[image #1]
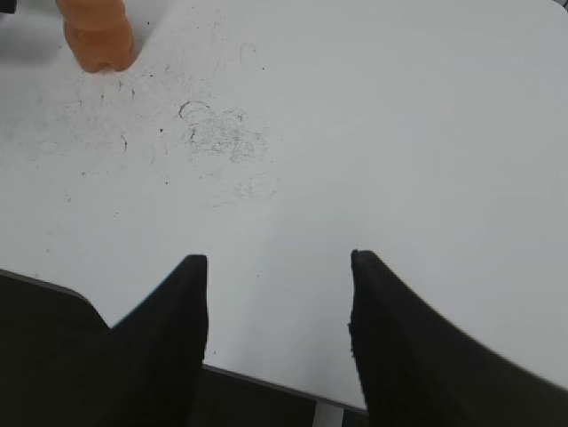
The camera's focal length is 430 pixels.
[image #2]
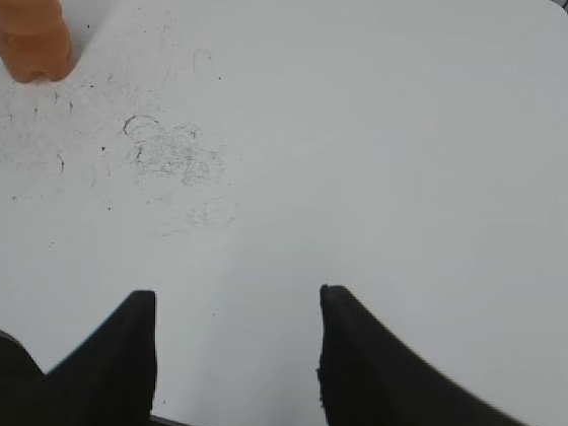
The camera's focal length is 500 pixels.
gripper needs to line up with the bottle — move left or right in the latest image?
Left.
